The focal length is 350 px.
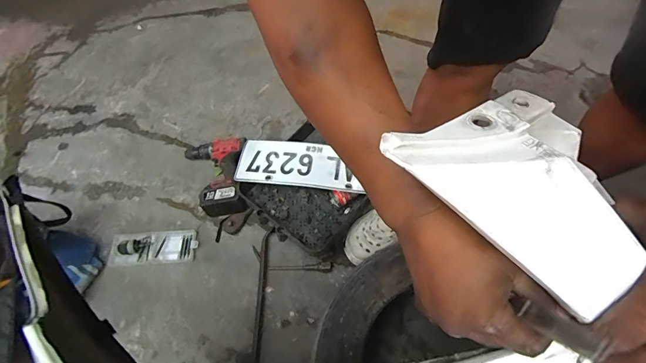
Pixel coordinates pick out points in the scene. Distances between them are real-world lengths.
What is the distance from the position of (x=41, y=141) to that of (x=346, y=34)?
4.010 feet

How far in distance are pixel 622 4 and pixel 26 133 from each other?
200.5 centimetres

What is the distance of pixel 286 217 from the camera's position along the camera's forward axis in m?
0.90

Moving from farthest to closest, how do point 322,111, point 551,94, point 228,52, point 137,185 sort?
point 228,52 > point 551,94 > point 137,185 > point 322,111

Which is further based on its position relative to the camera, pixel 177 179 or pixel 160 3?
pixel 160 3

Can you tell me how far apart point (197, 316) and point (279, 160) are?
436mm

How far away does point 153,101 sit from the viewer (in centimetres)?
118.1

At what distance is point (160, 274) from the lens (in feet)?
2.92

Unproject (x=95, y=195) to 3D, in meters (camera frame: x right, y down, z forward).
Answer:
(-0.659, 0.040, 1.005)

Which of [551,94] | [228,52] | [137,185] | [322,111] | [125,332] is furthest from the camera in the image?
[228,52]

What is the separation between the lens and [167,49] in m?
1.28

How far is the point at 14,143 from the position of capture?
108.7 centimetres

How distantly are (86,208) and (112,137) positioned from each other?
0.794 feet

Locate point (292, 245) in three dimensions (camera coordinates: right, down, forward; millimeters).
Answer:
(-80, 167, 902)

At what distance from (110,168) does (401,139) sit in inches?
42.28

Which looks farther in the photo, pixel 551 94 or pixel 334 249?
pixel 551 94

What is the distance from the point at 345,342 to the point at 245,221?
0.44 metres

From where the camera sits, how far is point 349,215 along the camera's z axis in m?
0.90

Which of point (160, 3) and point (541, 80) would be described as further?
point (160, 3)

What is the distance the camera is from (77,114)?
1146 millimetres

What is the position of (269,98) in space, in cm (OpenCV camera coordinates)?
(-17.9, -27.7, 115.7)

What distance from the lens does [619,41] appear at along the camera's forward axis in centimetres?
116.7

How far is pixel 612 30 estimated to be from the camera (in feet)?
3.86
